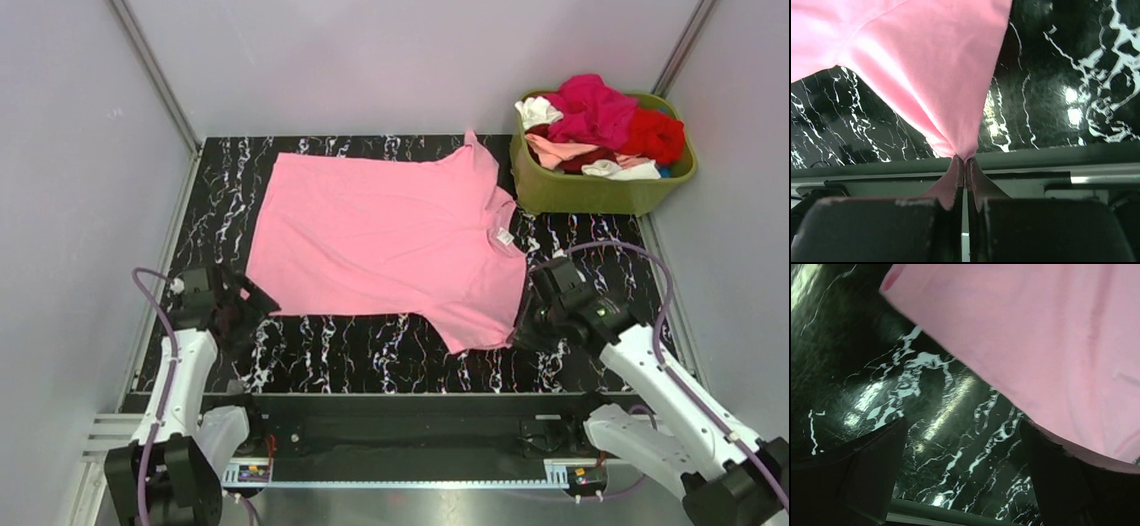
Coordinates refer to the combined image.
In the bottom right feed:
the pink hem at column 1036, row 346 sideways correction:
7.9 cm right
distance from camera to the pink hem at column 1036, row 346:
23.5 cm
